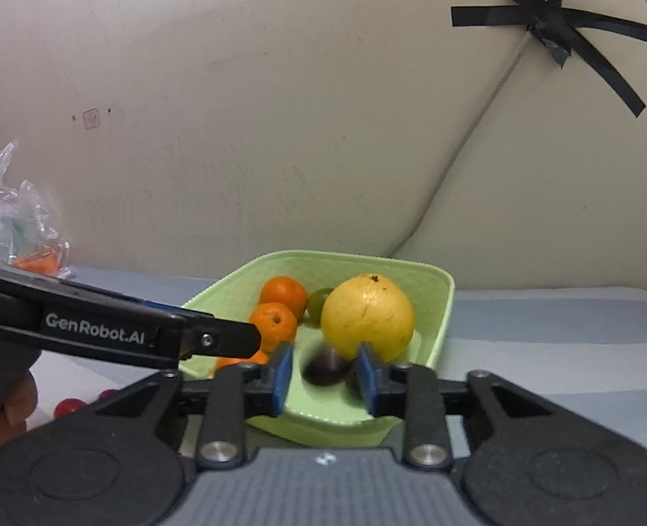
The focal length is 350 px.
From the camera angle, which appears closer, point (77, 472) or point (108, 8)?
point (77, 472)

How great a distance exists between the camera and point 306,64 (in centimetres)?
28.5

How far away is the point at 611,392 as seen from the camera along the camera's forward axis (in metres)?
0.18

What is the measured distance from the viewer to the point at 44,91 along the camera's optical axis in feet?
1.18

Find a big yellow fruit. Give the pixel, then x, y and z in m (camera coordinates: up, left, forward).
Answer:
(367, 315), at (-0.034, -0.029, 0.229)

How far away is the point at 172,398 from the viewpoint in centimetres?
7.7

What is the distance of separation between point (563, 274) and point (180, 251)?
0.45m

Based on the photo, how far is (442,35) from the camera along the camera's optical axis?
0.799ft

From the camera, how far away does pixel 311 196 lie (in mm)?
347

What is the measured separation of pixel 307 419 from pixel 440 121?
26.0 centimetres

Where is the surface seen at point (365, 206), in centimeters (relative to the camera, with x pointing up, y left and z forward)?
(5.5, -4.0, 33.8)

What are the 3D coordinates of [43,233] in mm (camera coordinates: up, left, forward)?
(48, 437, 426)

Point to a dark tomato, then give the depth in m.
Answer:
[327, 366], 0.238 m

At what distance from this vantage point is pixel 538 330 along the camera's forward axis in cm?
26.3

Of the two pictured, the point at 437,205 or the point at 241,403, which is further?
the point at 437,205

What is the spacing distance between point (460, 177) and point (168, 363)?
0.28m

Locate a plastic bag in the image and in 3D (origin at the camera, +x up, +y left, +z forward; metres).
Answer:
[27,232], at (0.051, 0.480, 0.425)

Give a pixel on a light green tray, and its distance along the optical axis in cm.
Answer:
(441, 322), 21.0 cm

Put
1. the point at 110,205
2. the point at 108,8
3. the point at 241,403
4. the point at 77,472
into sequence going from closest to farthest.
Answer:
the point at 77,472 → the point at 241,403 → the point at 108,8 → the point at 110,205

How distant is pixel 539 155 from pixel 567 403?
0.21 metres

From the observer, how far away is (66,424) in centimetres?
5.4
